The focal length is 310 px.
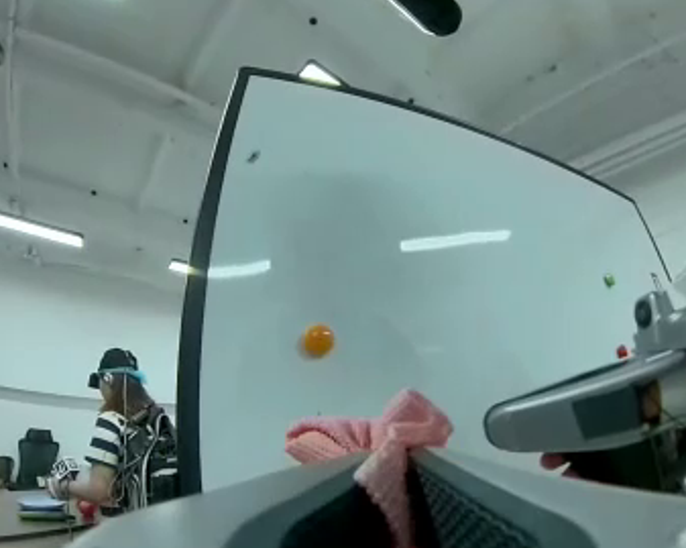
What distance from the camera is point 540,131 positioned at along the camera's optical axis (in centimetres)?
250.8

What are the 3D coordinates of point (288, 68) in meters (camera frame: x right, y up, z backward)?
(-0.479, 1.650, -2.252)

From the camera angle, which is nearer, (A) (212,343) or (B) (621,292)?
(A) (212,343)

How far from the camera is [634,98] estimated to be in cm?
189.1

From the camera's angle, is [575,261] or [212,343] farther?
[575,261]

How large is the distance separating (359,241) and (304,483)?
1.145 feet

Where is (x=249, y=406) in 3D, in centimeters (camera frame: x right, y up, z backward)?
(-9.4, -12.9, -28.7)

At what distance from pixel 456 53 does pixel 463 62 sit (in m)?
0.10

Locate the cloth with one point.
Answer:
[379,453]

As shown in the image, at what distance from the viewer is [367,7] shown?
1886 millimetres

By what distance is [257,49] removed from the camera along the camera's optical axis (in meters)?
2.10

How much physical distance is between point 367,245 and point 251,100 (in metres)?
0.31

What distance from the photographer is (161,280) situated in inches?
164.25

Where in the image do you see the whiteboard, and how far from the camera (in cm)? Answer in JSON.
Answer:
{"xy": [424, 274], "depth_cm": 41.8}

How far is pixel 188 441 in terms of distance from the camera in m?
0.25

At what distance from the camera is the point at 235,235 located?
0.36 metres

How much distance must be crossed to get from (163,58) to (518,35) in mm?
2874

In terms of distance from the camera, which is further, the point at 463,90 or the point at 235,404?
the point at 463,90

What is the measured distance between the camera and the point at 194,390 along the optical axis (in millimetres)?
272
